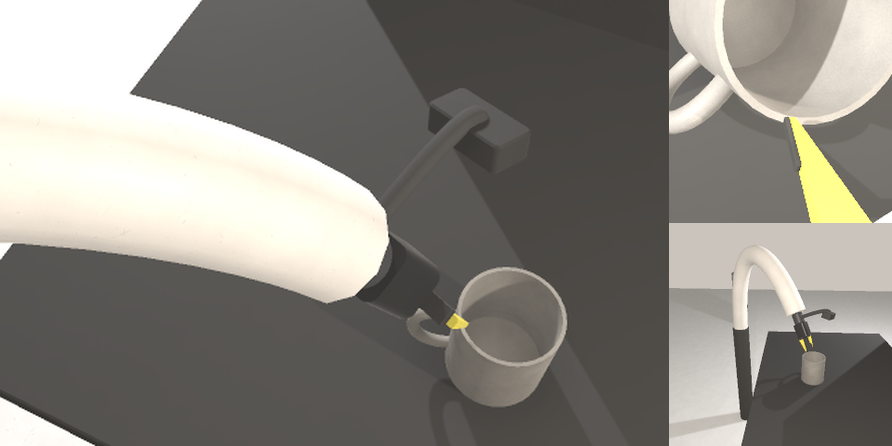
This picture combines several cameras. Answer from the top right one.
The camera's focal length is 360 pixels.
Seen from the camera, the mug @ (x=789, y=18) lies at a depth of 0.231m.
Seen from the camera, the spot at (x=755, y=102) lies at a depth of 0.140m.
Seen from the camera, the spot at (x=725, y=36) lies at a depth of 0.216m.
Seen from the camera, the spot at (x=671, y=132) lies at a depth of 0.151m.
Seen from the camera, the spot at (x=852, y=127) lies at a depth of 0.287m.
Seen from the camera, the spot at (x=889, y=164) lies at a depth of 0.314m.
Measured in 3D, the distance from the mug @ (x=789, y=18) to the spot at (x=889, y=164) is 0.146m.
